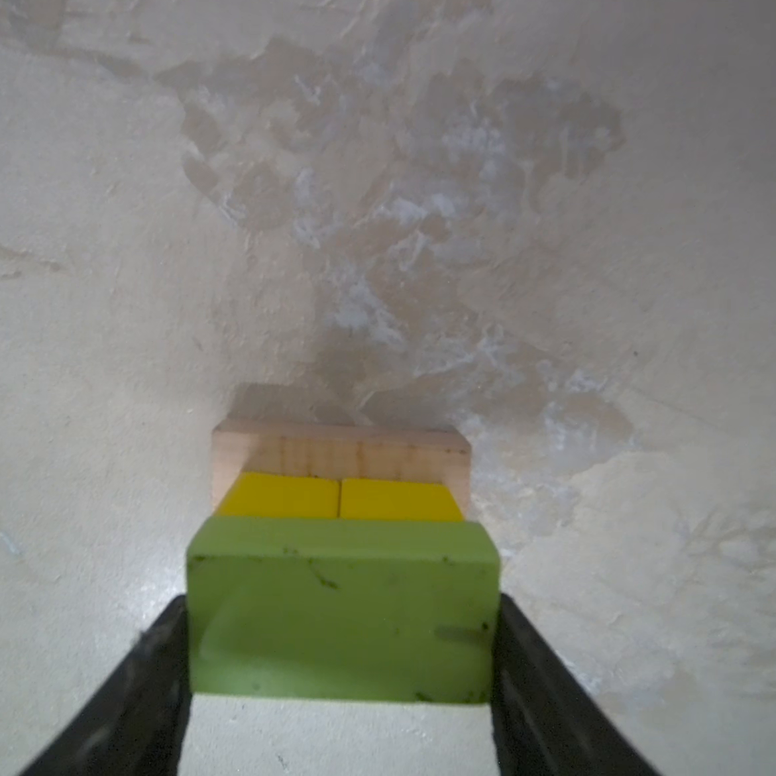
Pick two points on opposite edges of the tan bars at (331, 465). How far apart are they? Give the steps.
Physical span ~ 7.5 cm
Edges: (212, 463), (470, 468)
Span in the image = sqrt((470 - 212)**2 + (468 - 463)**2) = 258 px
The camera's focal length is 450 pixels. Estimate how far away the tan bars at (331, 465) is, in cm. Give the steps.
Depth = focal length * physical span / span in the image = 450 * 7.5 / 258 = 13.1 cm
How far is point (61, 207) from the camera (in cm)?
13.8
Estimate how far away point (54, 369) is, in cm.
14.4
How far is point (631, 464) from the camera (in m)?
0.14
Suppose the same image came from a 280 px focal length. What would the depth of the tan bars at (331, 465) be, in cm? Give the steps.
Depth = focal length * physical span / span in the image = 280 * 7.5 / 258 = 8.1 cm
